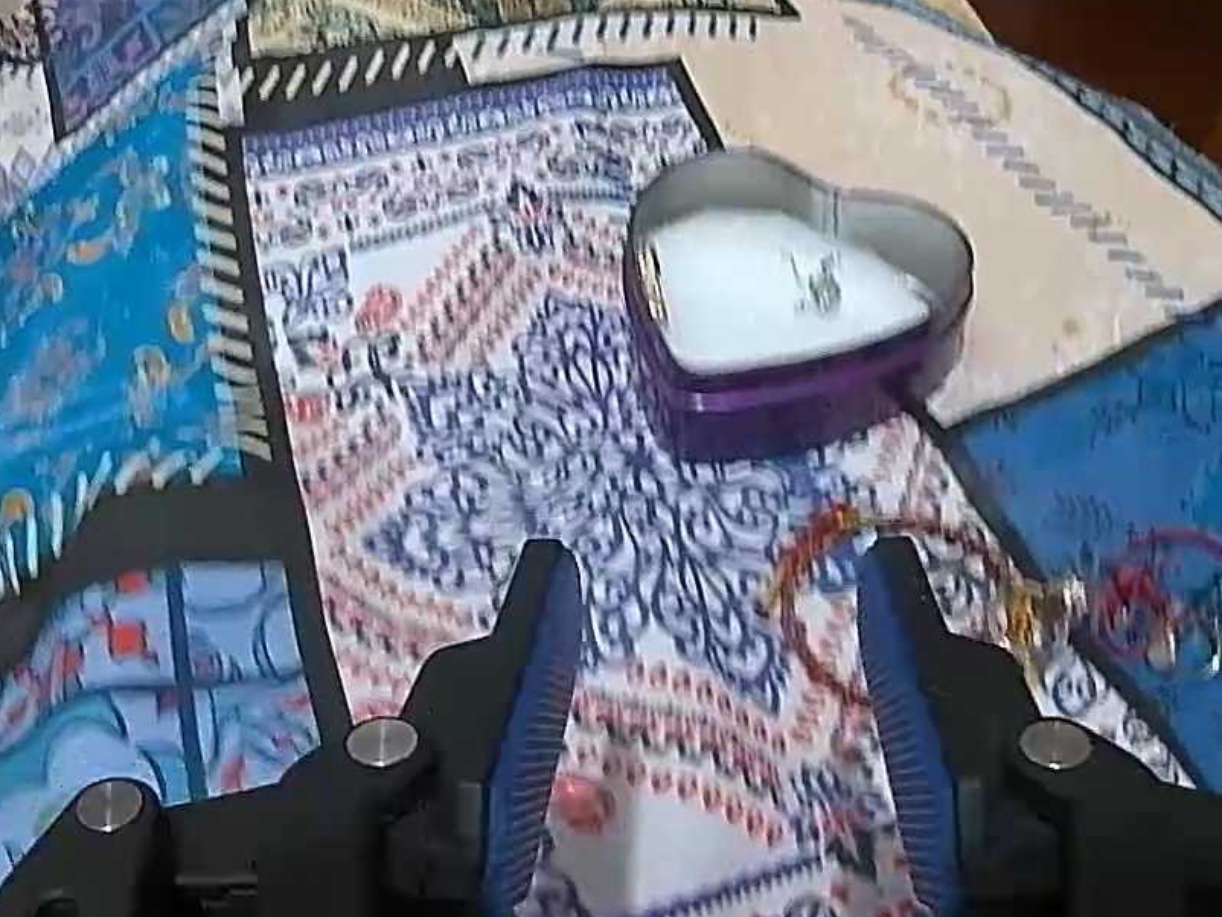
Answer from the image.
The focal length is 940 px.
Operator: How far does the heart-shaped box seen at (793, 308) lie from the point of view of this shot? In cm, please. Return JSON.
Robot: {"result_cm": 26.0}
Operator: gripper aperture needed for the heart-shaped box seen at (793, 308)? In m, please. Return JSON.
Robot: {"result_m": 0.090}
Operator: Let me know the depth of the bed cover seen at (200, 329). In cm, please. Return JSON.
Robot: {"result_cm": 24.6}
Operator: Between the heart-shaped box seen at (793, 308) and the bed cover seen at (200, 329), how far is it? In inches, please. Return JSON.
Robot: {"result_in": 6.9}
